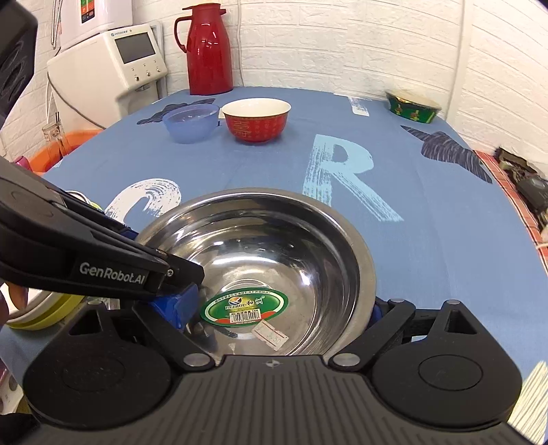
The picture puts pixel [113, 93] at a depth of 60cm.
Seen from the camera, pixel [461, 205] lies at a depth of 28cm.
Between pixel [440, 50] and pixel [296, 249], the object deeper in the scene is pixel [440, 50].
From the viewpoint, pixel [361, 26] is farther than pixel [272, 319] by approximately 39cm.
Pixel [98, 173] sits 34cm from the camera.
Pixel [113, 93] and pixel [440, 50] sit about 99cm from each other.
